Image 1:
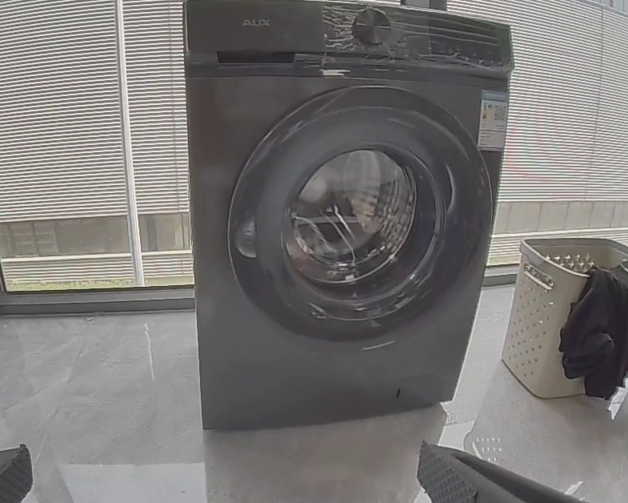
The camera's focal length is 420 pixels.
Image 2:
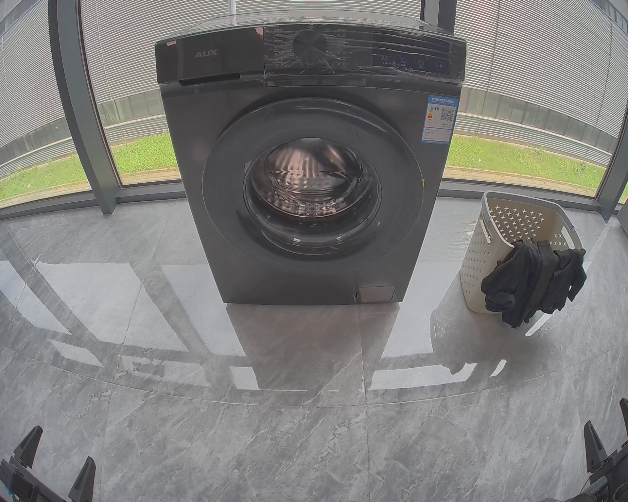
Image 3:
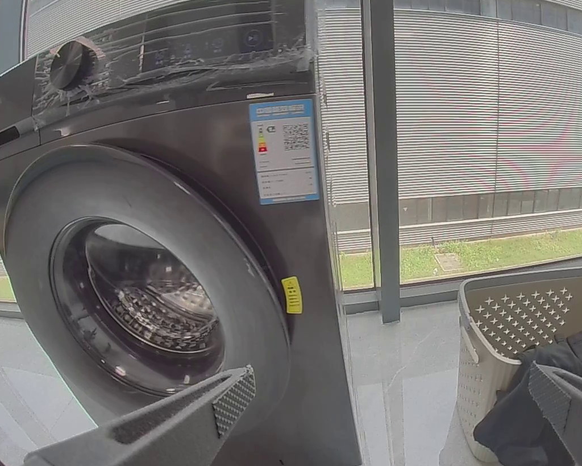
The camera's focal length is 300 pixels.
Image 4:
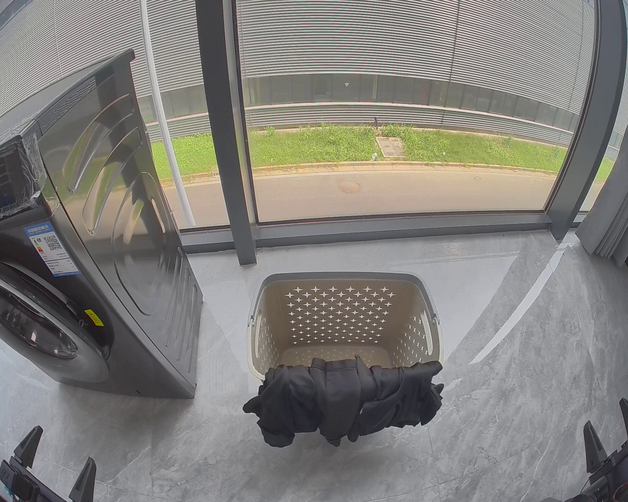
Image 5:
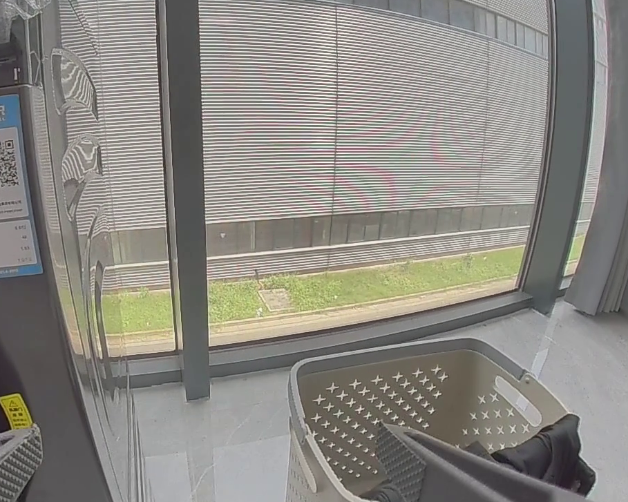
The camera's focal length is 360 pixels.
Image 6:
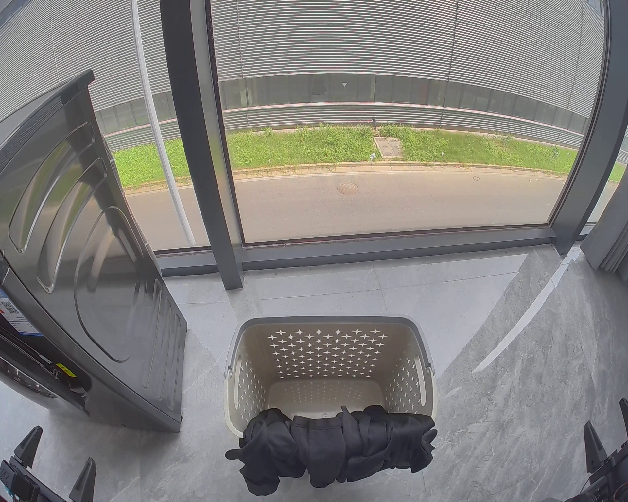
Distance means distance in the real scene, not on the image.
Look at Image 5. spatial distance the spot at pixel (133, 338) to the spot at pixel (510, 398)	0.884 m
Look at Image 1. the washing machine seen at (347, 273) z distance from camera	0.814 m
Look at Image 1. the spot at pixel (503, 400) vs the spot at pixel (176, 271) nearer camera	the spot at pixel (503, 400)
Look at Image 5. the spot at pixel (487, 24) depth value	1.106 m
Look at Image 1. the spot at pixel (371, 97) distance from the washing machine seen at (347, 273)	0.327 m
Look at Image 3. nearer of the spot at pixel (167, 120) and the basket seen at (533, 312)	the spot at pixel (167, 120)
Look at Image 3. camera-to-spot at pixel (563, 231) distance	0.918 m
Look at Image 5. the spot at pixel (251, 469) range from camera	0.698 m
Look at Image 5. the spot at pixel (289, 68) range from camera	0.852 m
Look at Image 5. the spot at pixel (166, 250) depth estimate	0.837 m
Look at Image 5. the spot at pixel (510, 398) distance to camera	0.567 m
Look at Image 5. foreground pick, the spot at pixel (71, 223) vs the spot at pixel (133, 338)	the spot at pixel (71, 223)
